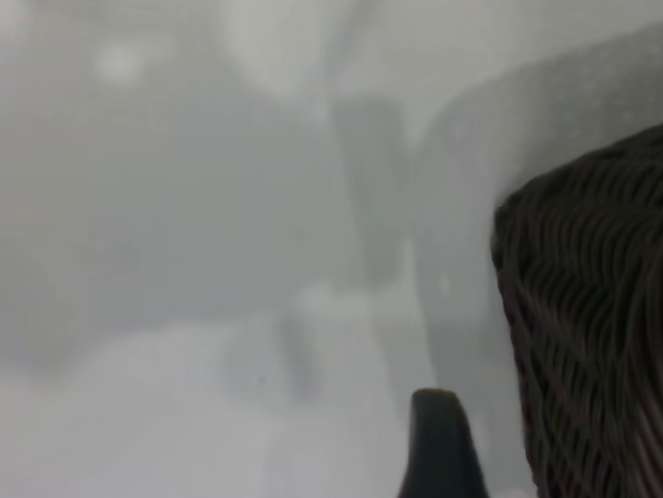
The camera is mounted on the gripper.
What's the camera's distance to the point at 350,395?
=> 25.0 cm
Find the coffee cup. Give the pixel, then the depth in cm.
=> I don't see any coffee cup in this image.
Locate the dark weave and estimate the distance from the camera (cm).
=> 610,375, 16.2 cm
